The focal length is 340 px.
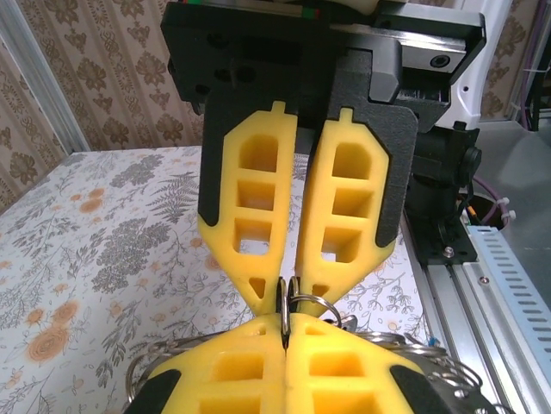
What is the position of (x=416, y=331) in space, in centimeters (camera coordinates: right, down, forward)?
(14.6, 13.1, 35.4)

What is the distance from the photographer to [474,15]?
0.345 ft

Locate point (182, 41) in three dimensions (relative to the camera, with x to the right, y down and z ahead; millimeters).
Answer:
(-29, -50, 101)

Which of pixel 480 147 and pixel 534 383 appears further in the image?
pixel 480 147

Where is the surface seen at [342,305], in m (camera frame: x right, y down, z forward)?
(0.074, 0.114, 0.389)

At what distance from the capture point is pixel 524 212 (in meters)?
0.48

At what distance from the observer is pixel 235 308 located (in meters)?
0.40

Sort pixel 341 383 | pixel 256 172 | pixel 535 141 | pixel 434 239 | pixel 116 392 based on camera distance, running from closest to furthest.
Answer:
1. pixel 341 383
2. pixel 256 172
3. pixel 116 392
4. pixel 434 239
5. pixel 535 141

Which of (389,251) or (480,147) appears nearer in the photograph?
(389,251)

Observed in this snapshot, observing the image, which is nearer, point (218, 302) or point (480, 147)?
point (218, 302)

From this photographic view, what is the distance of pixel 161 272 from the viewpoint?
461mm

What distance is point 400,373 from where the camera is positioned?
6.2 cm

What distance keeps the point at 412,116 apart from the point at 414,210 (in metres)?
0.40

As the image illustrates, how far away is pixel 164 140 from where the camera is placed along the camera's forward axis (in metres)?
0.82

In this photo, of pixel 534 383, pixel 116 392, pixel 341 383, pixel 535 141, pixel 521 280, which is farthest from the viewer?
pixel 535 141

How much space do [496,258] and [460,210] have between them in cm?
7.6

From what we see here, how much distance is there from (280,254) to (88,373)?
0.37 meters

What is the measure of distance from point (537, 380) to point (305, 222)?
339mm

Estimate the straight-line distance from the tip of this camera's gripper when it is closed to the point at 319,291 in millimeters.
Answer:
16

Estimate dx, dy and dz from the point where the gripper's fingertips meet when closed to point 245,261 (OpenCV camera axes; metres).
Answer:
(-0.011, -0.019, 0.003)

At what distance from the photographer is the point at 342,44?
96 mm

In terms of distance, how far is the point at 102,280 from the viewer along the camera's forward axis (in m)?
0.46

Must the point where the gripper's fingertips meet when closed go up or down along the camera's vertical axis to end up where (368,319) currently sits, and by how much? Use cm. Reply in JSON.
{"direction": "down", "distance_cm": 9.0}

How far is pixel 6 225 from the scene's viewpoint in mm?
587

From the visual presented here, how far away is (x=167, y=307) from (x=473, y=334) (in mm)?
349

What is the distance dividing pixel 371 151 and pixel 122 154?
0.77 meters

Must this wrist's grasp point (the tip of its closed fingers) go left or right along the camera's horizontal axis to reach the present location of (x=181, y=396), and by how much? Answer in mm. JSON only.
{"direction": "left", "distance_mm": 18}
